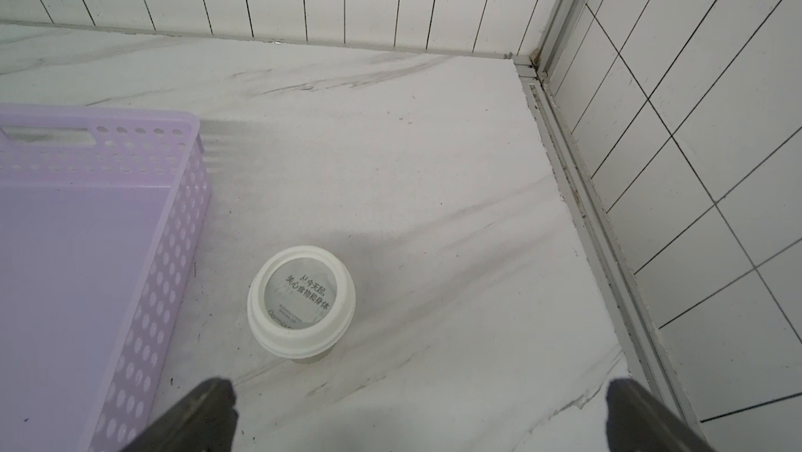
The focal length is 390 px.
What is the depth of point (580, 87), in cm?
56.1
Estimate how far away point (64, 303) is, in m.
0.304
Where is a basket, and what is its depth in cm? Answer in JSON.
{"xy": [46, 206], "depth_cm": 34.9}
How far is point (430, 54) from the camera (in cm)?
57.5
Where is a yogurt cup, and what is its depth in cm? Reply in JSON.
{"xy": [303, 285], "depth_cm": 27.7}
